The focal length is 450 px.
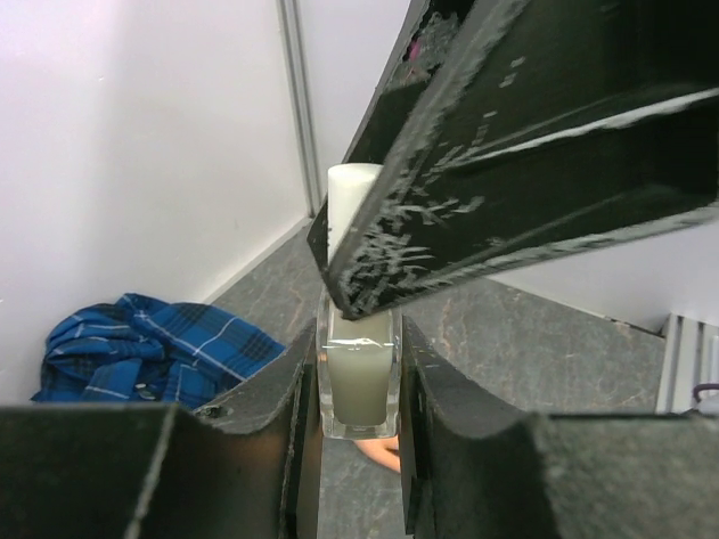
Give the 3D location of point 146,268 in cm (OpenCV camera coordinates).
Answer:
(-34.1, -0.2, 71.8)

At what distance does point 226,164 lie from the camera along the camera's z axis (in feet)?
2.595

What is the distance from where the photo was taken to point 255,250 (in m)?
0.919

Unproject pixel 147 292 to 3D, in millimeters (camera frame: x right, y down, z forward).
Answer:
(-347, 37, 733)

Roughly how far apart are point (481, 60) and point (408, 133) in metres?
0.018

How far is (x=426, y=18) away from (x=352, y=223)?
0.055m

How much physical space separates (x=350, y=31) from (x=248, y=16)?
0.551 feet

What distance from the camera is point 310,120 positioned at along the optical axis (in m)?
0.904

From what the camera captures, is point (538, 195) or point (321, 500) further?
point (321, 500)

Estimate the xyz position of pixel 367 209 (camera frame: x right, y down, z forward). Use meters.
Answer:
(0.002, -0.012, 0.091)

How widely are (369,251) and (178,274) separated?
0.752m

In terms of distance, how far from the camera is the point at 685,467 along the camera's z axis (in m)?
0.031

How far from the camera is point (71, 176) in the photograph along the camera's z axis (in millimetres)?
580

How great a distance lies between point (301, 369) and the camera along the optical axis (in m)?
0.100

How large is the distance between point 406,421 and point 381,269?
0.041 meters

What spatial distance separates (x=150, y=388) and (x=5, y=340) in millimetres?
187

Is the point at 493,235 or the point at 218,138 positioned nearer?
the point at 493,235

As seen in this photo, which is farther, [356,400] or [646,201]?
[356,400]

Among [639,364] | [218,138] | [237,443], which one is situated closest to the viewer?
[237,443]

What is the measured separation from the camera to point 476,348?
0.702 metres

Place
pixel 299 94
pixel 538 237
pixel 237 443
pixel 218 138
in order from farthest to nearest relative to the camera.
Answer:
pixel 299 94, pixel 218 138, pixel 538 237, pixel 237 443

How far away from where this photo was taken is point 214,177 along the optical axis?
0.780 metres

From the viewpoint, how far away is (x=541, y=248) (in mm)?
89
